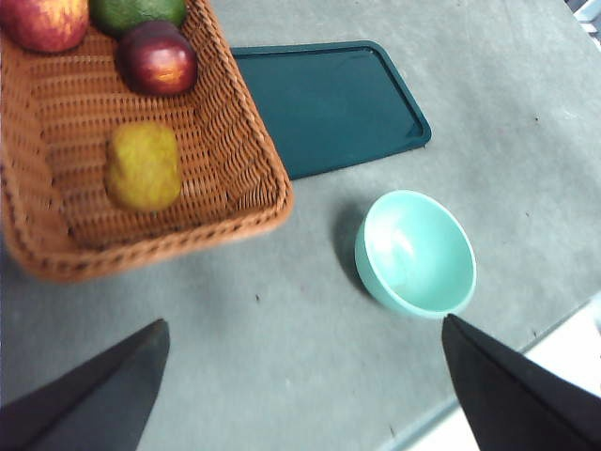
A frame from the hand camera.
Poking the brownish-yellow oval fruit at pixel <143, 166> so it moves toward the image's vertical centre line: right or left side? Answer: left
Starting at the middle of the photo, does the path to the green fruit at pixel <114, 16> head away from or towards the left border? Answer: towards
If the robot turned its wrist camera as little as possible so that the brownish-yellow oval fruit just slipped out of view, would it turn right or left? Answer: right
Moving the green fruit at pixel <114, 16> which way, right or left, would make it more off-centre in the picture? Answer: left
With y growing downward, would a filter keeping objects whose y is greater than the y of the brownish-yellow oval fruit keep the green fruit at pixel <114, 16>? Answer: no
